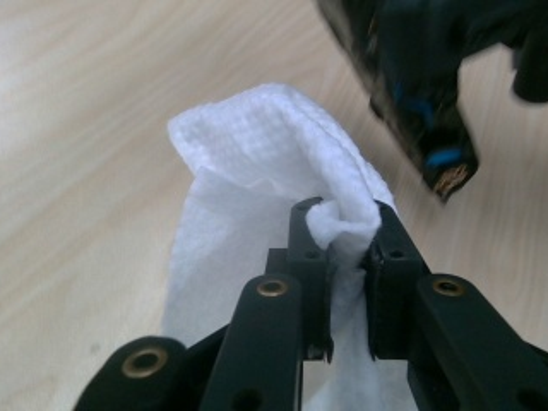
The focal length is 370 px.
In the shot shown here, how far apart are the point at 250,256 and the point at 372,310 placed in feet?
0.264

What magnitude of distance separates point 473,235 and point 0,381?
9.24 inches

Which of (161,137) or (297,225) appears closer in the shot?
(297,225)

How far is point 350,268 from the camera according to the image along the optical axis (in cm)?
8.8

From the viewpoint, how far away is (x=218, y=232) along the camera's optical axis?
164 mm

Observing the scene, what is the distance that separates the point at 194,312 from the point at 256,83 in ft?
0.525

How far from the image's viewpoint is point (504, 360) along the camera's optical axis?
0.161ft

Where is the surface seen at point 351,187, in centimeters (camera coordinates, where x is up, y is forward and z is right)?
(0.5, 9.4, 2.0)

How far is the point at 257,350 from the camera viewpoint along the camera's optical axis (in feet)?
0.183

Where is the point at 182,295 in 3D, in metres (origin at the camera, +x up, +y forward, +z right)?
(-0.038, 0.159, -0.038)

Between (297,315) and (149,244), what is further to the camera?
(149,244)

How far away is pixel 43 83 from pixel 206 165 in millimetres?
117

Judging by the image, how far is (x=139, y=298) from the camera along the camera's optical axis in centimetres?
15.9

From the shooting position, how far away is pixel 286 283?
0.072m

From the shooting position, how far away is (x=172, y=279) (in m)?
0.165

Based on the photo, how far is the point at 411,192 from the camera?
0.743 feet
